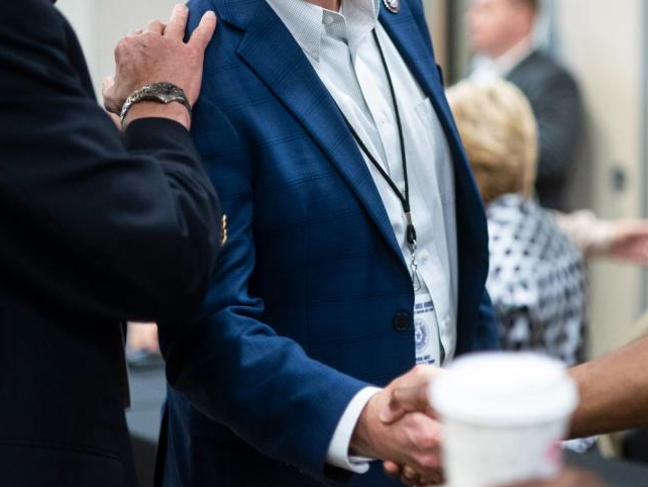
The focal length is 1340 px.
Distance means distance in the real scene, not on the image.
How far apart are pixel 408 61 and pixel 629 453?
7.12ft

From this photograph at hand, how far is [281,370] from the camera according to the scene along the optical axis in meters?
1.65

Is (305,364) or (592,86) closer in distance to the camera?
(305,364)

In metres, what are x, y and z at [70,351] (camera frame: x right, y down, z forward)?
(-0.27, 0.12, 1.47)

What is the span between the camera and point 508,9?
524cm

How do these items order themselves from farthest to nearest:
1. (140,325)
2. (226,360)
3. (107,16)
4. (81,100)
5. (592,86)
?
(107,16), (592,86), (140,325), (226,360), (81,100)

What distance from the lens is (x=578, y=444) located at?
2.83 metres

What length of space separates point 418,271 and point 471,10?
3644 millimetres

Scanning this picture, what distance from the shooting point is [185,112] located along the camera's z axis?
1615mm

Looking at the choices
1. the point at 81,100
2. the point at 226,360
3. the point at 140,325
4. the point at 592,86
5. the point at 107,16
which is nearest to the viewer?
the point at 81,100

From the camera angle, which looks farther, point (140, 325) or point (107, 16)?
point (107, 16)

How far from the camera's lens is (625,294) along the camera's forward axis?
17.1ft

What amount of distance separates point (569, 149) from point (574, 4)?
607mm

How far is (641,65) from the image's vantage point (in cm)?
506

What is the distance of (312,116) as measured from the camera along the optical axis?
1.76 meters

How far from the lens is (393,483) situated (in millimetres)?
1865

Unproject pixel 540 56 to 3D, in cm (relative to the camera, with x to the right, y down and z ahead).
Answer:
(86, -75, 529)

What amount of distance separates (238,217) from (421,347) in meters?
0.34

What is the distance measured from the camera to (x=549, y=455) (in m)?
0.93

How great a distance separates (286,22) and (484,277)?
0.47 m

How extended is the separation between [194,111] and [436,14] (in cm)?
454

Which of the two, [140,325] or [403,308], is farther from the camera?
[140,325]

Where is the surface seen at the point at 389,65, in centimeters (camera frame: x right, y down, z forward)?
(10, -26, 195)
